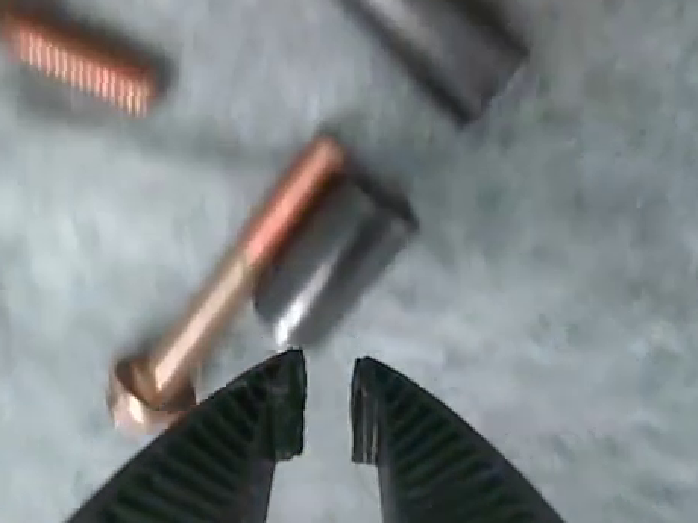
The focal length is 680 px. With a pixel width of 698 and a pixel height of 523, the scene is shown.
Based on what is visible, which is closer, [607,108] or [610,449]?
[607,108]

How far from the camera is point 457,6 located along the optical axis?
4.48 inches

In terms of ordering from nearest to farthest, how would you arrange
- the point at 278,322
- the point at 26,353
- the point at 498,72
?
the point at 498,72, the point at 278,322, the point at 26,353

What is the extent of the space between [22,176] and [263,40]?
5.8 centimetres

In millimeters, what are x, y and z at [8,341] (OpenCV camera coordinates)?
(-78, 18, 161)

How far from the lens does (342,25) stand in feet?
0.426

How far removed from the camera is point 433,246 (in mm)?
146

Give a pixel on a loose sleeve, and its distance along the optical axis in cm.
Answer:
[428, 12], 11.4 cm

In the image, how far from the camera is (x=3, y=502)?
0.180 m

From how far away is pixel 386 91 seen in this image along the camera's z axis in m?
0.134

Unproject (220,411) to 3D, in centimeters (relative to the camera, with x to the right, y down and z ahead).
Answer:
(-2.0, 2.4, 10.9)

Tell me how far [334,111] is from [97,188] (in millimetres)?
52

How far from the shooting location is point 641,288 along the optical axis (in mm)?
147

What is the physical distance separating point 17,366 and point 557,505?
13.5 cm

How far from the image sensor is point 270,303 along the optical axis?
140 mm

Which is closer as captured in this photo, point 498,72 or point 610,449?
point 498,72

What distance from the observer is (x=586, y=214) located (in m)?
0.142

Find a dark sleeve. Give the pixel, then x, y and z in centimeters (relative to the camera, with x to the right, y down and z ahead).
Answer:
(331, 258), at (-0.3, -0.1, 13.2)

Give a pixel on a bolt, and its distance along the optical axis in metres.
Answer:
(216,313), 0.148 metres

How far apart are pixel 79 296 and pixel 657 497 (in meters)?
0.146
